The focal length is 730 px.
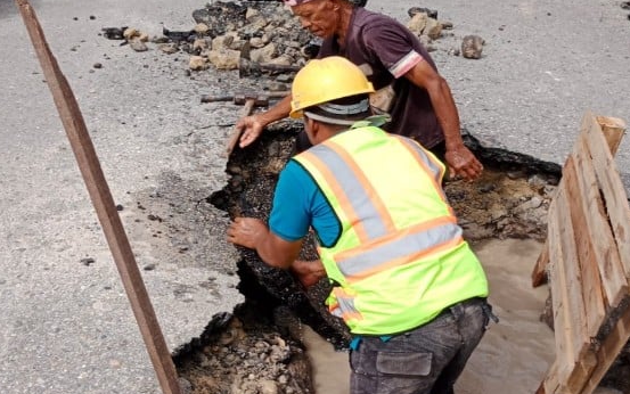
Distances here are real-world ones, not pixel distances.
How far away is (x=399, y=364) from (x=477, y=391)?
3.54 ft

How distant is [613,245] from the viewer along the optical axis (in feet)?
8.76

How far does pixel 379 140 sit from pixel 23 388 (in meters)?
1.61

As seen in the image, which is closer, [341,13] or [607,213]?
[607,213]

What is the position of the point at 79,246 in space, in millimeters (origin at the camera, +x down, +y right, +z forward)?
(245, -1166, 3589)

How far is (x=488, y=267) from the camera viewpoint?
4.33 meters

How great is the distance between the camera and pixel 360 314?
8.10 ft

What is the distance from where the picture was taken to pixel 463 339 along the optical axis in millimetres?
2496

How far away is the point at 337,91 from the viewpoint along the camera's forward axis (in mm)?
2531

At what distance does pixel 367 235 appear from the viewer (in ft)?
7.72

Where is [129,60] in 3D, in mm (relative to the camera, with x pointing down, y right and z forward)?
(-1134, -1547, 6054)

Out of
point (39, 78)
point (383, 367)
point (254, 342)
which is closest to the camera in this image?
point (383, 367)

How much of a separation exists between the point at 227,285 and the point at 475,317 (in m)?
1.28

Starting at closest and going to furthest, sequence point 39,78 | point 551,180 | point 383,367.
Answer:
point 383,367, point 551,180, point 39,78

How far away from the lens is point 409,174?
2398 millimetres

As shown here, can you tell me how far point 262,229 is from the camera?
106 inches

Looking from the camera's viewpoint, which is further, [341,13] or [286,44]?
[286,44]

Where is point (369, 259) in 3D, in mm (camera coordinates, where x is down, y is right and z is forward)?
(203, 179, 2368)

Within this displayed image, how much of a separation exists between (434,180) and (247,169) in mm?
2223

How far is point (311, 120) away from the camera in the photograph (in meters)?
2.66

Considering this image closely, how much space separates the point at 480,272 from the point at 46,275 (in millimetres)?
2014

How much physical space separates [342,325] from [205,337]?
91 cm

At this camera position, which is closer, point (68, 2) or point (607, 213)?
point (607, 213)
